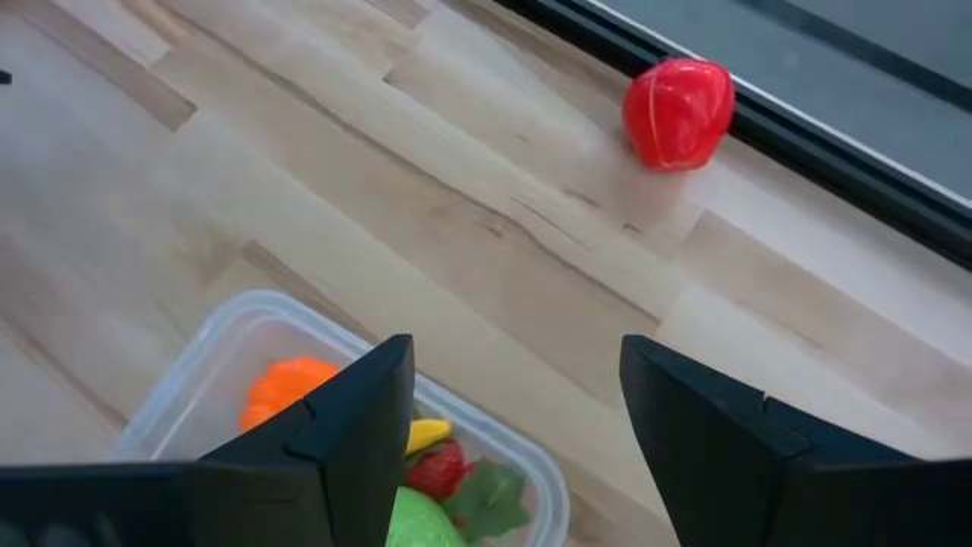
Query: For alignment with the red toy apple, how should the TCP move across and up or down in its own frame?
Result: 92 mm right, then 49 mm up.
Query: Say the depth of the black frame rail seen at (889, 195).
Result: ~273 mm.
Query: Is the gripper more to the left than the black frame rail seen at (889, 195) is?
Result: Yes.
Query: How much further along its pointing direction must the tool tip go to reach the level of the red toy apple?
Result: ~182 mm.
